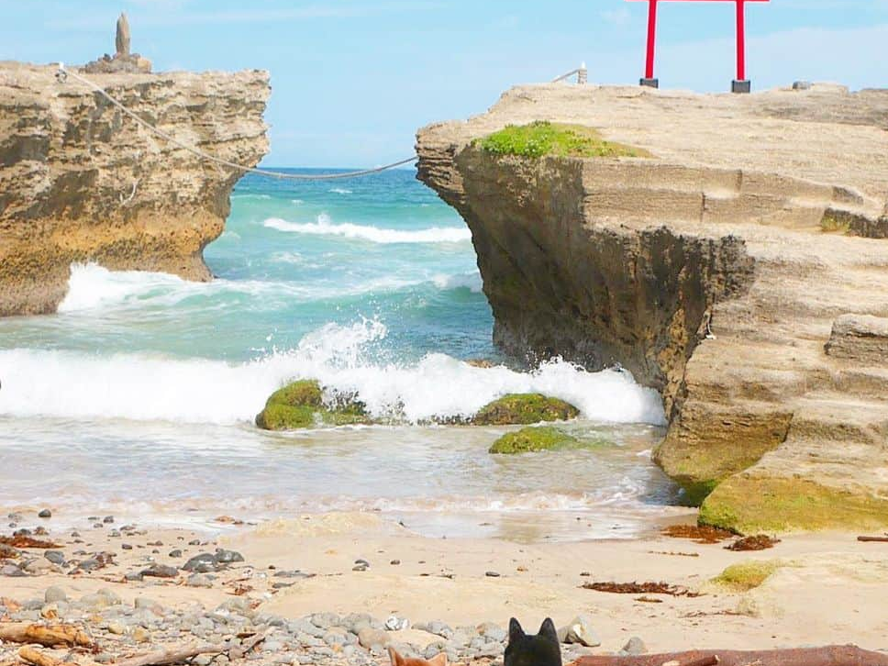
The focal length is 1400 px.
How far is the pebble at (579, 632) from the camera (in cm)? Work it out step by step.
Edges: (559, 639), (598, 639)
Actual size ≈ 18.5 cm
Apparent size = 598 - 559 = 39 px
Distance from the camera = focal length · actual size / apparent size = 1400 · 18.5 / 39 = 664.1 cm
